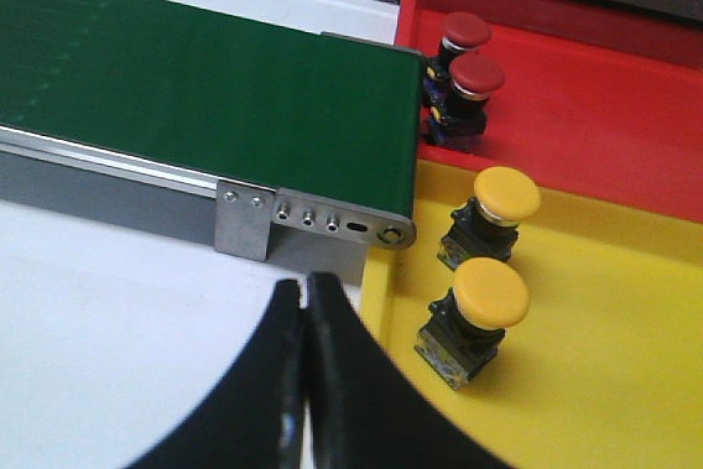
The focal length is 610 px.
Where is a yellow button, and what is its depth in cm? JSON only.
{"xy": [493, 296], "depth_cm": 29.7}
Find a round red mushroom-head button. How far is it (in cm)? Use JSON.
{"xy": [475, 73], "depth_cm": 41.6}
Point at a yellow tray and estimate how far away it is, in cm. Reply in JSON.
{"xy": [592, 382], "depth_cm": 35.4}
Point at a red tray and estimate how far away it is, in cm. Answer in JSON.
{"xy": [597, 110], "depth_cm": 52.6}
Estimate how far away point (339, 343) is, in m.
0.087
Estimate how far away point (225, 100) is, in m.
0.379
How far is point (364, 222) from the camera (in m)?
0.337
